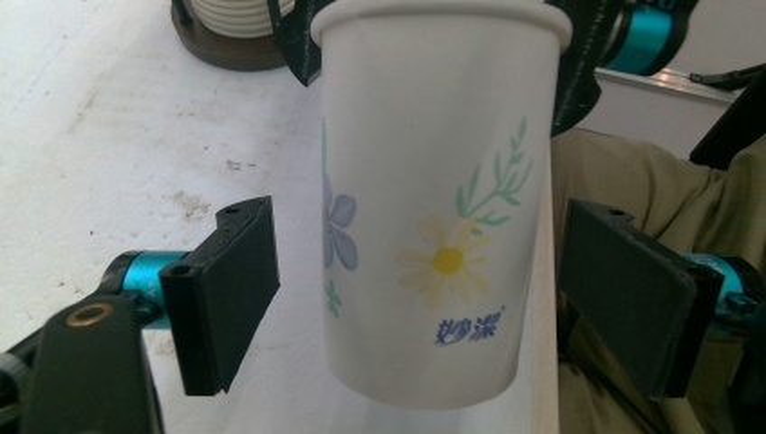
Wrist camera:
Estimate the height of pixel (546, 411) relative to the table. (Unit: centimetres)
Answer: 0.0
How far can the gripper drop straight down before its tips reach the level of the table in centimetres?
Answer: 7.8
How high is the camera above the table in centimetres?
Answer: 18.2
